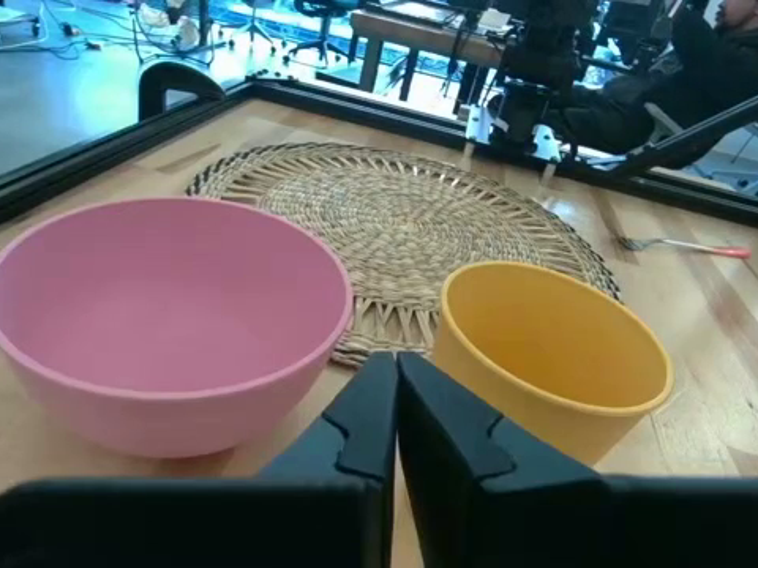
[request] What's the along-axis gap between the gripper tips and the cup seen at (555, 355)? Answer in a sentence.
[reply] Along the tool axis, the cup seen at (555, 355) sits beyond the tool tip by 3.9 inches.
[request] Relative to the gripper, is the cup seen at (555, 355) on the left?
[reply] Nope.
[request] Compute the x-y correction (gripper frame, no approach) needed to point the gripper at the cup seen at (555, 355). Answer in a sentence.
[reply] In the end effector's frame, pointing the fingers straight at the cup seen at (555, 355) calls for a shift of 3.0 inches to the right and 1.8 inches down.
